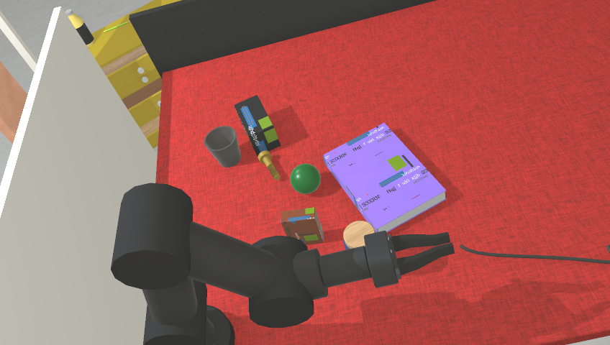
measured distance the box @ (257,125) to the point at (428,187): 419 mm
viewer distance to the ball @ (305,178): 1178 mm
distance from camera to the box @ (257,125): 1290 mm
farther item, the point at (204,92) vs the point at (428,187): the point at (204,92)
